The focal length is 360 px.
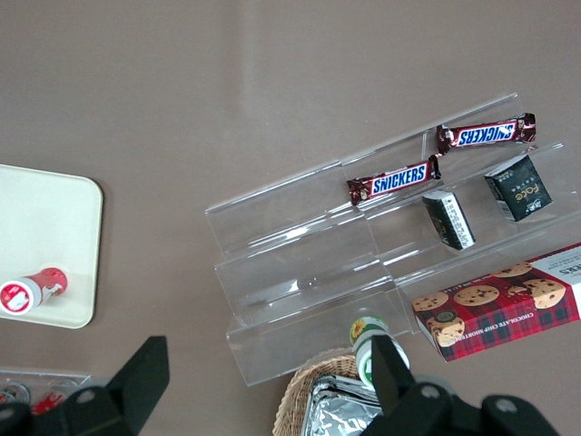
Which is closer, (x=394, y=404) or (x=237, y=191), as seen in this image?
(x=394, y=404)

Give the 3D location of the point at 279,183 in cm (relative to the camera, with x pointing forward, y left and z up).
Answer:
(57.8, 2.7, 5.2)

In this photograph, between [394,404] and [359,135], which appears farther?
[359,135]

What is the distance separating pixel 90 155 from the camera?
57.8 centimetres

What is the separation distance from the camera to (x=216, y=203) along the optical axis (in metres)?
0.58

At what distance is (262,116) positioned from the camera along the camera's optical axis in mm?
570

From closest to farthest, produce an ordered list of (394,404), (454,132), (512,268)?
(394,404) → (512,268) → (454,132)

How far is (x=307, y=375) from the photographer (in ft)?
1.90

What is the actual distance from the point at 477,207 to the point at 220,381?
51.9 cm

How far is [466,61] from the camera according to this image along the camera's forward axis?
561mm

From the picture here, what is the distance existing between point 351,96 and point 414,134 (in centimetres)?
11.5

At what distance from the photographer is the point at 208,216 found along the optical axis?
58.5 cm

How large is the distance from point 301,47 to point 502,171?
340mm

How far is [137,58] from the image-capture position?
1.837 feet

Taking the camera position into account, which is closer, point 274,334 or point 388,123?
point 274,334

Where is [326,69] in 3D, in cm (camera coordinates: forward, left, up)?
(56.1, -4.7, 22.7)

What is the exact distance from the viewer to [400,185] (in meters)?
0.51

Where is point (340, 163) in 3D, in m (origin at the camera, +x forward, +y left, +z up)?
(0.574, -0.071, 0.083)

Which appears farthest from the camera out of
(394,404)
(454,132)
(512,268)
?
(454,132)

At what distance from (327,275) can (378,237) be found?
106mm

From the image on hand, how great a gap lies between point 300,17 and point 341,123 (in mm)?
171

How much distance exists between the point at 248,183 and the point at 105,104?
0.25 meters

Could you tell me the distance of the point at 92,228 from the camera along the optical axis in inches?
23.21
